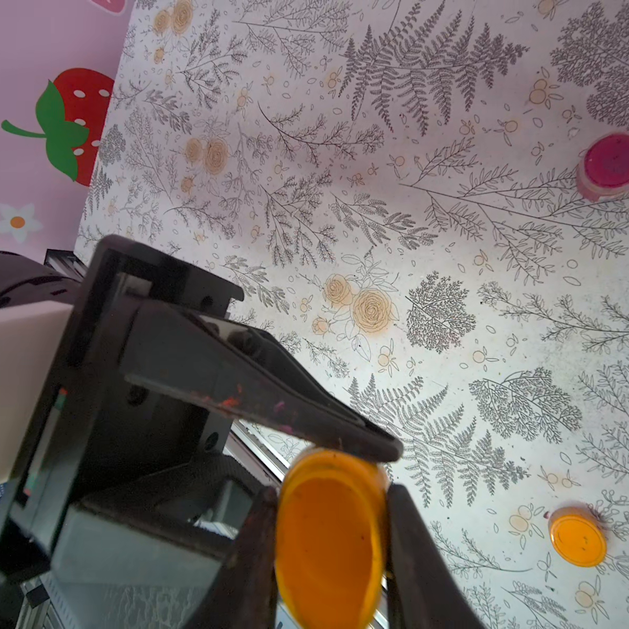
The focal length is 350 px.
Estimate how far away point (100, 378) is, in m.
0.095
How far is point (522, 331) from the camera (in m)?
0.269
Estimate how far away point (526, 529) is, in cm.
27.1
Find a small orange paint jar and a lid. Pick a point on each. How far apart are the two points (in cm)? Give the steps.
Small orange paint jar: pixel (334, 509), depth ≈ 8.5 cm
Lid: pixel (575, 533), depth ≈ 24.7 cm
Offset in the image plane ≈ 19.9 cm
Depth offset = 24.7 - 8.5 = 16.2 cm
Distance = sqrt(offset in the image plane^2 + depth offset^2) = sqrt(19.9^2 + 16.2^2) = 25.7 cm
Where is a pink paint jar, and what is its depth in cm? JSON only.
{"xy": [614, 164], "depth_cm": 21.5}
